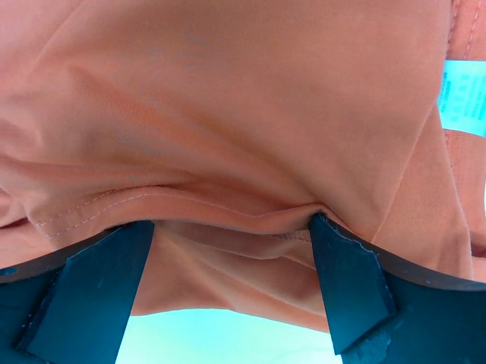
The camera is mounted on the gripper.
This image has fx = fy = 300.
Report the distance the cloth at x=225, y=120 lies ahead of the fingertips along the gripper's heading. Measure in millimetres. Answer in a sentence.
Depth-wise, along the approach, the cloth at x=225, y=120 lies in front of the fingers by 11 millimeters.
Hey, is the hand aimed at the cloth at x=225, y=120 to within about 30 millimeters? (yes/no)
No
